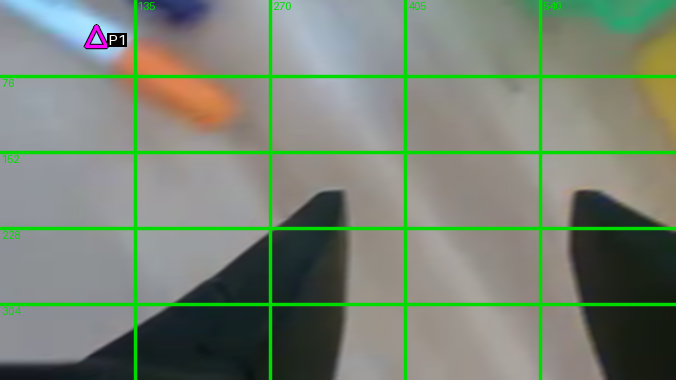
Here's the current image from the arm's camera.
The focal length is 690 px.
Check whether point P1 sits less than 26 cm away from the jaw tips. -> Yep
